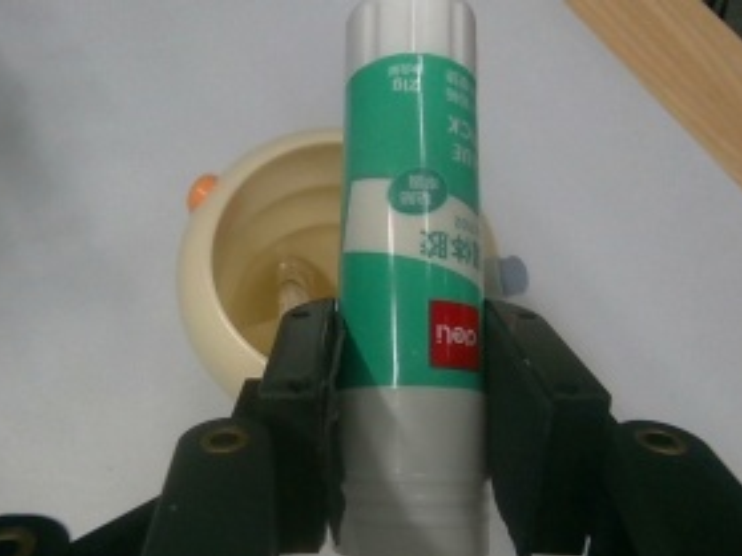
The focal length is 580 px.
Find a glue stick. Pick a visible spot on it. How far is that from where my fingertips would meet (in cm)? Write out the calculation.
Where the fingertips would meet: at (396, 351), depth ≈ 11.2 cm
Glue stick: at (410, 283), depth ≈ 8.6 cm
Ahead = object depth - fingertip depth = 8.6 - 11.2 = -2.6 cm
Right of the fingertips ≈ 0.0 cm
Down from the fingertips ≈ -1.2 cm
Straight-line distance = √(ahead² + right² + down²) = √((-2.6)² + 0.0² + (-1.2)²) = 2.9 cm
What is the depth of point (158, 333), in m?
0.263
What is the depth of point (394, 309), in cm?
8.6
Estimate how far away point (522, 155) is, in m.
0.299
